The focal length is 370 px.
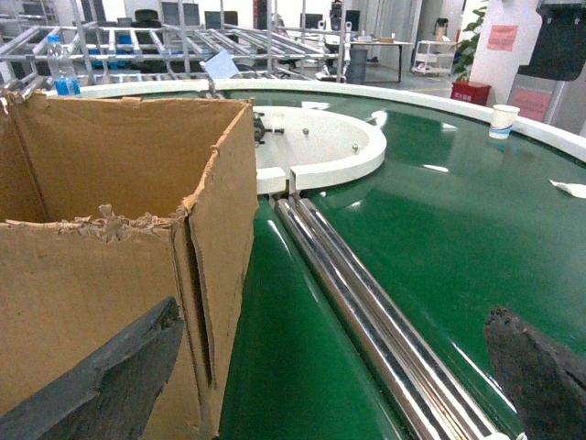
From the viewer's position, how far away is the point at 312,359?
0.371 meters

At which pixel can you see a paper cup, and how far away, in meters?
(501,119), 1.069 meters

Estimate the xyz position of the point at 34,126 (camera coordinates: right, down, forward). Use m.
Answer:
(-0.341, -0.130, 0.469)

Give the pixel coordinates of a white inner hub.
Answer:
(320, 148)

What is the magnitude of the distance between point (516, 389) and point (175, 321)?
0.085 metres

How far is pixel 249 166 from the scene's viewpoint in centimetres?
42.1

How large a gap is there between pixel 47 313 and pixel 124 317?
44 mm

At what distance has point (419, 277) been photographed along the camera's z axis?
19.61 inches

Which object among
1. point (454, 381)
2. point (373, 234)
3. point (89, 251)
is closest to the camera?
point (89, 251)

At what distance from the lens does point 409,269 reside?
1.672 ft

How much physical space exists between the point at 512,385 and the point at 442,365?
306 mm

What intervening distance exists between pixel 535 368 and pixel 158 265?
15.9cm

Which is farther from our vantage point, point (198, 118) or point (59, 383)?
point (198, 118)

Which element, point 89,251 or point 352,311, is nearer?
point 89,251

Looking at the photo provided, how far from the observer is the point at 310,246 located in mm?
557

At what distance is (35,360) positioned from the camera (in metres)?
0.223

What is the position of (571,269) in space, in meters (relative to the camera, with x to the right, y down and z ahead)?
(0.397, 0.060, 0.534)

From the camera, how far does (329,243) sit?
1.828 ft

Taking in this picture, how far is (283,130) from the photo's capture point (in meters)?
1.163
